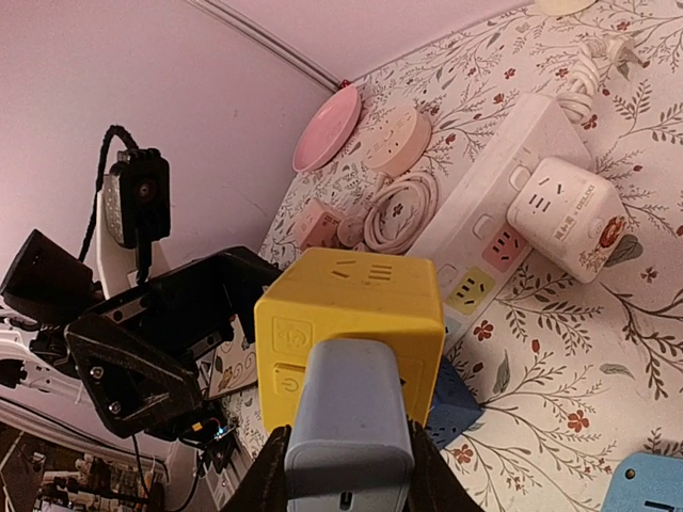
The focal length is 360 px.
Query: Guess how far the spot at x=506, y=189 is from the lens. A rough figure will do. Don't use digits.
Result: Twenty-two centimetres.
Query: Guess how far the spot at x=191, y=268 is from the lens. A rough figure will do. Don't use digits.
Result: Twenty-two centimetres.
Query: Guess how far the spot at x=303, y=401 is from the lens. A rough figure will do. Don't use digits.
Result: Eight centimetres.
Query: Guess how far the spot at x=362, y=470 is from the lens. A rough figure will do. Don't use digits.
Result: Seven centimetres.
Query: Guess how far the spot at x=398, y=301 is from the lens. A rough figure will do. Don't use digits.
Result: Eleven centimetres.
